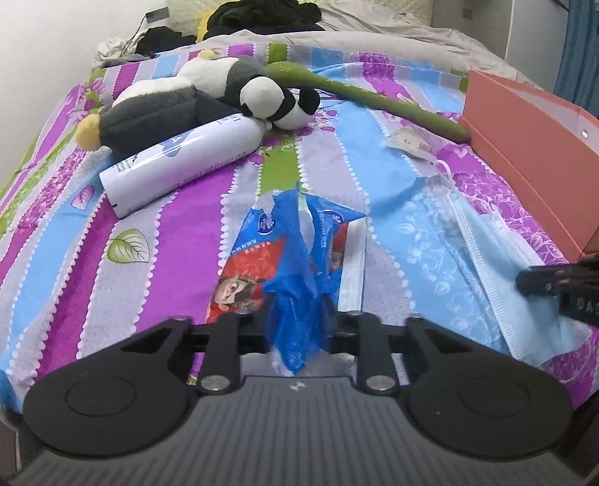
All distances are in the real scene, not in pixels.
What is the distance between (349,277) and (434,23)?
226.2 cm

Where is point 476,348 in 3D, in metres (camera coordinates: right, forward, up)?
(0.055, 0.068, -0.035)

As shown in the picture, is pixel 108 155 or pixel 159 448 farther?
pixel 108 155

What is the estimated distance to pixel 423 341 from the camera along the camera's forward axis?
7.6 cm

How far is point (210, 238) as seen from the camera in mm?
238

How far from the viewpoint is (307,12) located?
83.7 cm

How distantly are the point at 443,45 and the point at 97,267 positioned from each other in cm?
113.8

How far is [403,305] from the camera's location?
0.19m

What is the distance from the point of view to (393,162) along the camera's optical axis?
31.9 centimetres

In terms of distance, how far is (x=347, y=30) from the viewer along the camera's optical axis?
32.48 inches

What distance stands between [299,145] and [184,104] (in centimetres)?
17.0

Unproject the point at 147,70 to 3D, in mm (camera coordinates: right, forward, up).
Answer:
(-395, 561, 430)

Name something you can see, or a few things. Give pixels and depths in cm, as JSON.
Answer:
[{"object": "white bottle", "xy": [184, 156], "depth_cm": 28.7}, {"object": "blue tissue pack", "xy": [292, 254], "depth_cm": 16.4}]

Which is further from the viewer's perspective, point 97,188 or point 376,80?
point 376,80

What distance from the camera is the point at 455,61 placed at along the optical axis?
577 mm

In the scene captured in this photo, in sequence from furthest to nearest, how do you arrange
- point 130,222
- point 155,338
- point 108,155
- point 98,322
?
point 108,155 → point 130,222 → point 98,322 → point 155,338

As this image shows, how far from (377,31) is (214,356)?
1136 millimetres

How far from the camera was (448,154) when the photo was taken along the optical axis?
345 mm
